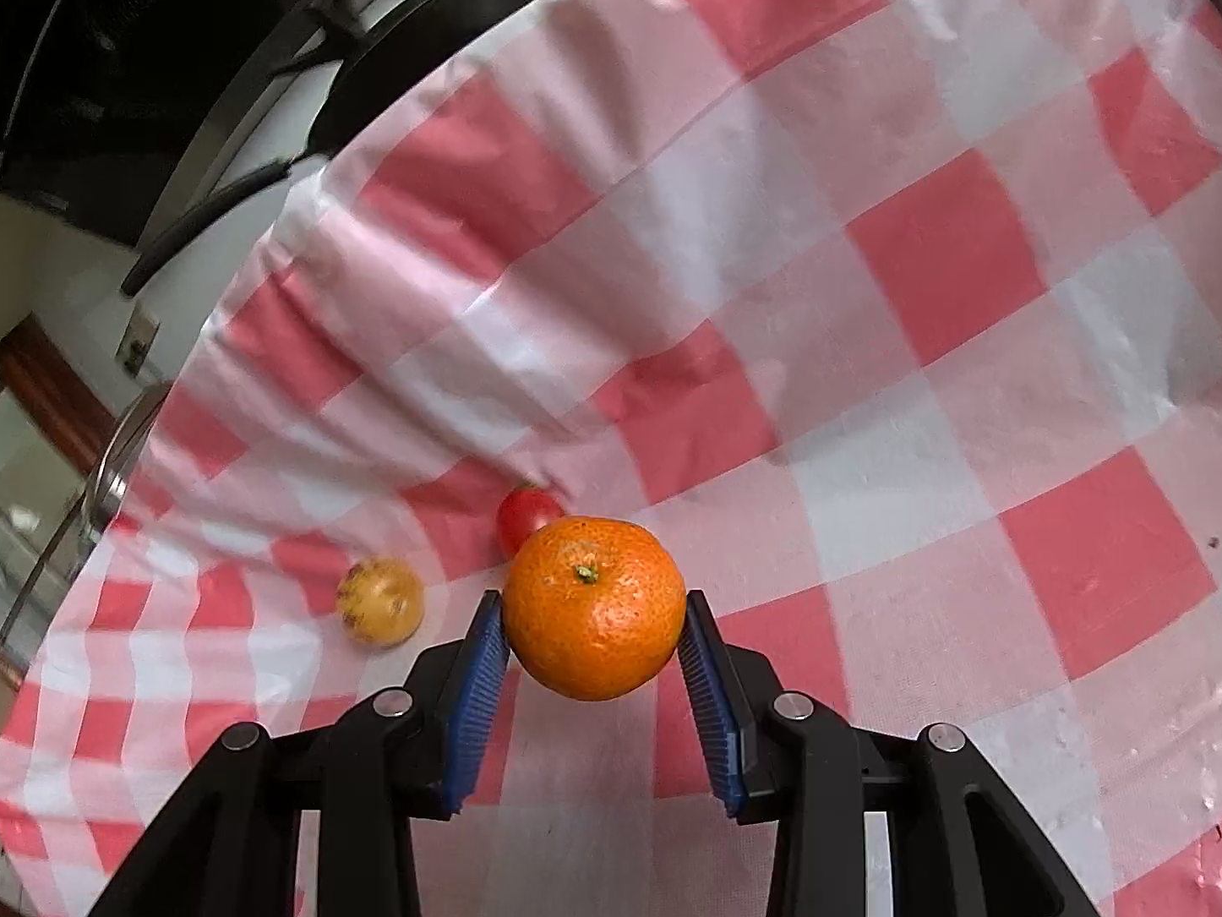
After img = np.fliplr(img), which side of the orange @ 593,597 is the brown fruit @ 378,594 on, right or left?
(A) right
(B) left

(A)

Using a camera frame where z increases straight out from the lens, is the z value of the brown fruit @ 378,594 larger than that of the orange @ 593,597?
(A) yes
(B) no

(A)

Which direction, left or right in the image, do you nudge the orange @ 593,597 to move it nearer the brown fruit @ 378,594?
(A) right
(B) left

(B)

Leaving out the nearer of the brown fruit @ 378,594 and the orange @ 593,597 to the camera, is the orange @ 593,597 the one left?
(A) no
(B) yes

(A)

